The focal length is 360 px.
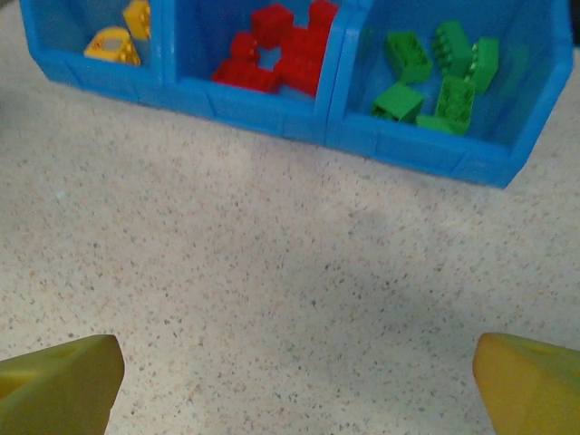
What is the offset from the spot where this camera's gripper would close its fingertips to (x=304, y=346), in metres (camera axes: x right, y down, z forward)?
(0.008, 0.054, 0.158)

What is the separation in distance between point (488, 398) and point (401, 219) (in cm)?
22.5

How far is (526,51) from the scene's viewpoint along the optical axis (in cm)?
29.3

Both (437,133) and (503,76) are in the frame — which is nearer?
(437,133)

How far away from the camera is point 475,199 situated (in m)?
0.31

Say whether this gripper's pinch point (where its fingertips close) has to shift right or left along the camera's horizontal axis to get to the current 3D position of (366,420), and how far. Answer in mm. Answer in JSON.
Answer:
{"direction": "right", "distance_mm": 47}

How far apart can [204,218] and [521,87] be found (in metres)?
0.28

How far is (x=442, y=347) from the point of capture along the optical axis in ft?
0.81

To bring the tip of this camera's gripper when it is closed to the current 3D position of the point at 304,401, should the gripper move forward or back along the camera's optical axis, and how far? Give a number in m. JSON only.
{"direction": "forward", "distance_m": 0.140}

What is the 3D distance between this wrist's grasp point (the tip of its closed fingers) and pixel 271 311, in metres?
0.18

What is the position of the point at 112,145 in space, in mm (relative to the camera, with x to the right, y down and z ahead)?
(-180, -77, 356)

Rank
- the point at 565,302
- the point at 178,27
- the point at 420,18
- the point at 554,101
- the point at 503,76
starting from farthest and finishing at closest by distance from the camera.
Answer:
1. the point at 420,18
2. the point at 503,76
3. the point at 178,27
4. the point at 565,302
5. the point at 554,101

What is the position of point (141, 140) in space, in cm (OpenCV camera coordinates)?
(-15.2, -8.2, 35.9)

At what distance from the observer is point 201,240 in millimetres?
298

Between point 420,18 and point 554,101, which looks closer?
point 554,101

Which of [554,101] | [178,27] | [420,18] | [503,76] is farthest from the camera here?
[420,18]

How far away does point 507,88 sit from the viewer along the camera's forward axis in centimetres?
31.2

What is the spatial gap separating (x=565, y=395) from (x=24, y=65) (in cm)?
56.8

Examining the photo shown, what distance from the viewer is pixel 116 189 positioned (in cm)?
32.7

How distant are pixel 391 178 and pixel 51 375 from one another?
29.9cm

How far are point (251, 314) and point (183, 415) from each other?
0.259 feet

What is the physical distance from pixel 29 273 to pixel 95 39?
263 mm

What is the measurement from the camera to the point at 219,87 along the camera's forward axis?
0.31 meters

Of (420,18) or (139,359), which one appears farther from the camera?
(420,18)

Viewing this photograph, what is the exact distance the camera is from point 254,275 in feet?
0.92

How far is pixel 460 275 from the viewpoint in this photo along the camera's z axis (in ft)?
0.90

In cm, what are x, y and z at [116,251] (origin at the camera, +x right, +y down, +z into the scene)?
(-14.6, 2.5, 29.4)
